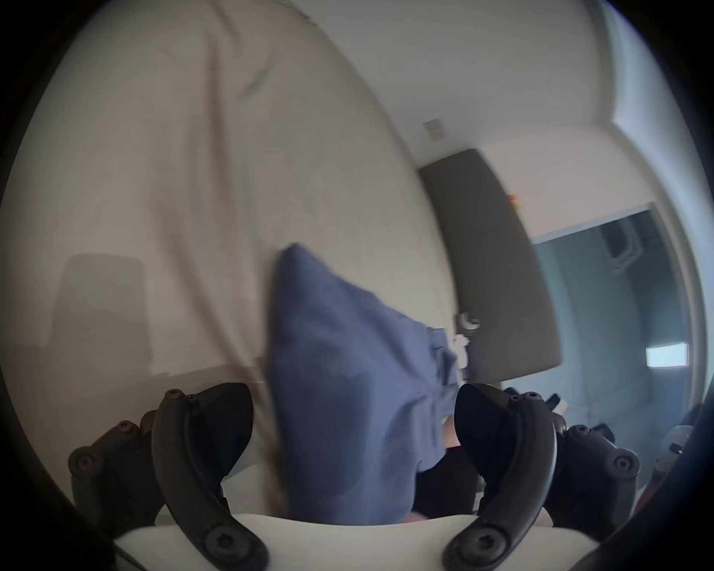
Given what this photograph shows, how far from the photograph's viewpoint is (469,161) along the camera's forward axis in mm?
1141

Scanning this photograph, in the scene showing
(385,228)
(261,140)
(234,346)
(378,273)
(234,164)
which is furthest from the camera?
(385,228)

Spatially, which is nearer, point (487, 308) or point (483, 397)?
point (483, 397)

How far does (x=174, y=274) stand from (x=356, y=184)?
293 mm

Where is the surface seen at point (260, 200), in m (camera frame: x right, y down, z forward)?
(-0.071, -0.063, 0.137)

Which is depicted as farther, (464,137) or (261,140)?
(464,137)

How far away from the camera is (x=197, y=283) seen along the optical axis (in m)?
0.09

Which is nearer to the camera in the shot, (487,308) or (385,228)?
(385,228)

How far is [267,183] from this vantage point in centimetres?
14.7

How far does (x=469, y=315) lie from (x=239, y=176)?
3.405ft

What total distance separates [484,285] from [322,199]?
97.0 centimetres

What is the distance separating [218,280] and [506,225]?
4.043ft

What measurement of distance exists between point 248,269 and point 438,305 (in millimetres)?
587

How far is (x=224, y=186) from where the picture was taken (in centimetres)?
11.2

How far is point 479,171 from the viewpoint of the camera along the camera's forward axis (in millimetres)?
1080

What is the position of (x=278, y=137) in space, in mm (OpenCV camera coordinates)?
(-79, -150, 170)

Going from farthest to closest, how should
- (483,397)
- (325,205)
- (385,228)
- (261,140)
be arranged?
(385,228)
(325,205)
(261,140)
(483,397)

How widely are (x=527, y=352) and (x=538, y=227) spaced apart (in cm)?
67.6

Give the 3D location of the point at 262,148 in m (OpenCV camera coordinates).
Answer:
(-0.083, -0.121, 0.148)

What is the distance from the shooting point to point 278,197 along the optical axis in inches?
6.11

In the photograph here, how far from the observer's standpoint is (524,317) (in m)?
0.77

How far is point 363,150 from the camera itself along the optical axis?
1.300ft

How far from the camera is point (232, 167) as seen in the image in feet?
0.39
